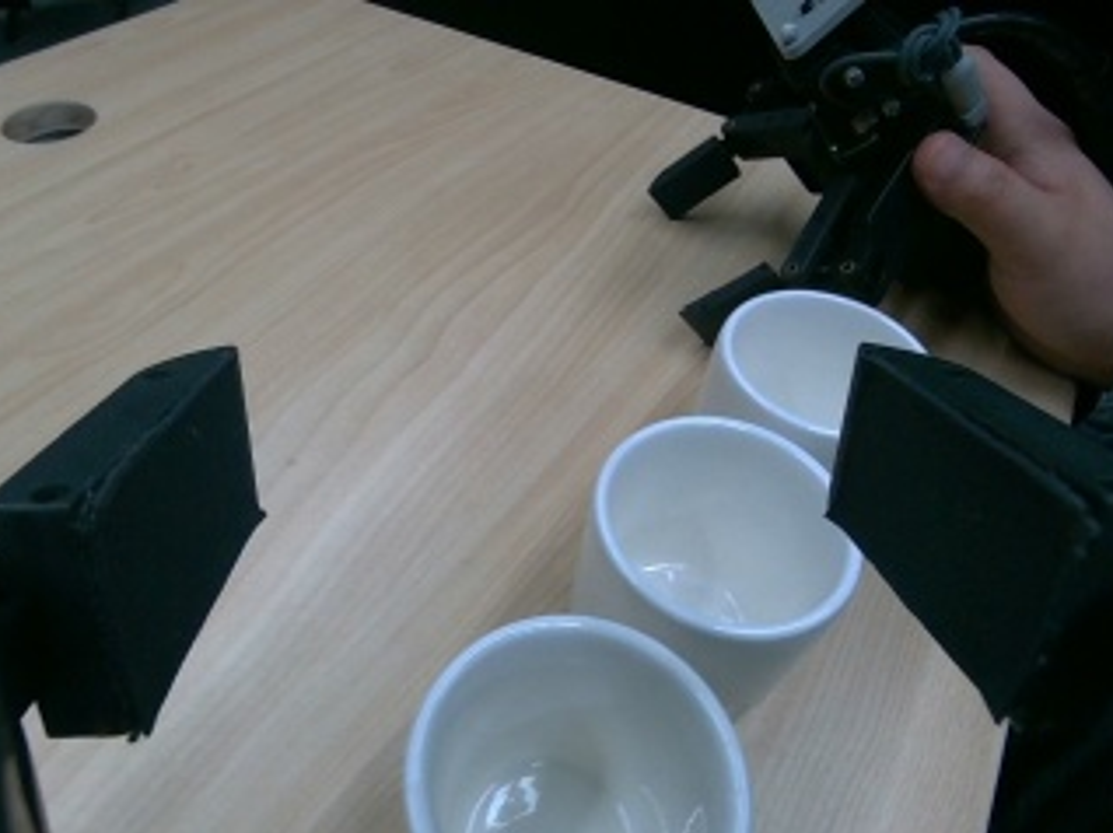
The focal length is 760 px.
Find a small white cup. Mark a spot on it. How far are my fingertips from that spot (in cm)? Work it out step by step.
Where the fingertips would meet: at (534, 387), depth ≈ 10.8 cm
Small white cup: at (575, 743), depth ≈ 18.3 cm
Ahead = object depth - fingertip depth = 18.3 - 10.8 = 7.5 cm
Right of the fingertips ≈ 1.3 cm
Down from the fingertips ≈ 8.3 cm
Distance = √(ahead² + right² + down²) = √(7.5² + 1.3² + 8.3²) = 11.3 cm
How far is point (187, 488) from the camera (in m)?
0.082
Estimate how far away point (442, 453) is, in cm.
27.8
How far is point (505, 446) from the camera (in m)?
0.282
